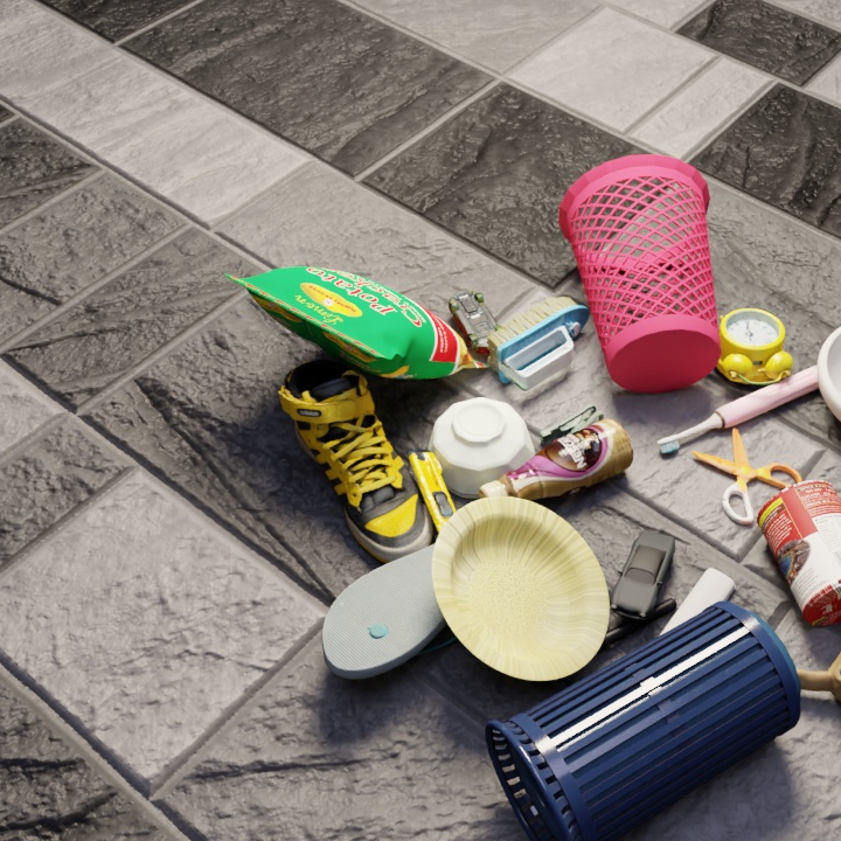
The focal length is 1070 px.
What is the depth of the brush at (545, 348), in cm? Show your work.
Opposite edges: (491, 367), (590, 314)
True span parallel to the image plane ≈ 13.0 cm
Span in the image = √((590 - 491)² + (367 - 314)²) = 112 px
Distance = focal length · true span / span in the image = 1070 · 13.0 / 112 = 124.2 cm
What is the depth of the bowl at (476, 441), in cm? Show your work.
Opposite edges: (445, 479), (525, 421)
True span parallel to the image plane ≈ 10.6 cm
Span in the image = √((525 - 445)² + (479 - 421)²) = 99 px
Distance = focal length · true span / span in the image = 1070 · 10.6 / 99 = 114.6 cm
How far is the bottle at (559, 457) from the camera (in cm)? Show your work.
Opposite edges: (481, 496), (627, 433)
True span parallel to the image plane ≈ 16.7 cm
Span in the image = √((627 - 481)² + (496 - 433)²) = 159 px
Distance = focal length · true span / span in the image = 1070 · 16.7 / 159 = 112.4 cm
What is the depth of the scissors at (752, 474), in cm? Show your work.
Opposite edges: (692, 451), (755, 520)
True span parallel to the image plane ≈ 10.1 cm
Span in the image = √((755 - 692)² + (520 - 451)²) = 93 px
Distance = focal length · true span / span in the image = 1070 · 10.1 / 93 = 116.2 cm
